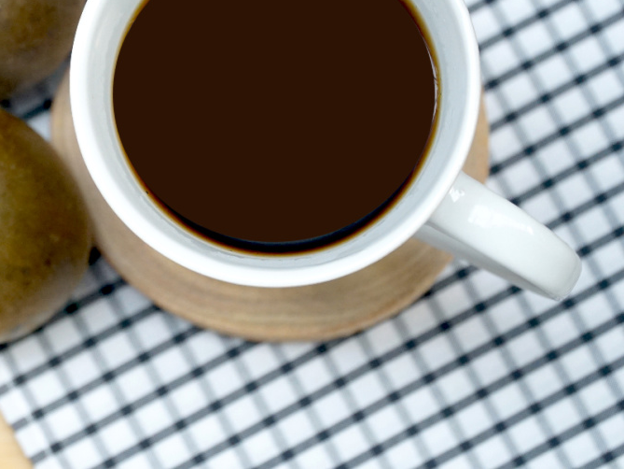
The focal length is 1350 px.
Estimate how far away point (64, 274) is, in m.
0.344
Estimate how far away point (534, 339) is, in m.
0.375
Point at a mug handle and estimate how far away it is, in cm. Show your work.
Pixel: (502, 240)
Opposite edges: (440, 206), (576, 279)
Apparent size = sqrt((576 - 440)**2 + (279 - 206)**2) = 154 px
Physical size ~ 3.1 cm
Distance = focal length * physical size / apparent size = 1350 * 3.1 / 154 = 27.2 cm
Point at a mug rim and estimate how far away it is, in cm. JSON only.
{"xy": [210, 249], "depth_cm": 28.3}
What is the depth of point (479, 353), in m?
0.376
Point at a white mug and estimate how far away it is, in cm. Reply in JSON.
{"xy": [447, 151], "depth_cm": 26.8}
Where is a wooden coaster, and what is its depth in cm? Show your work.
Pixel: (249, 301)
Opposite edges: (96, 237), (417, 297)
Apparent size = sqrt((417 - 96)**2 + (297 - 237)**2) = 327 px
Physical size ~ 8.6 cm
Distance = focal length * physical size / apparent size = 1350 * 8.6 / 327 = 35.5 cm
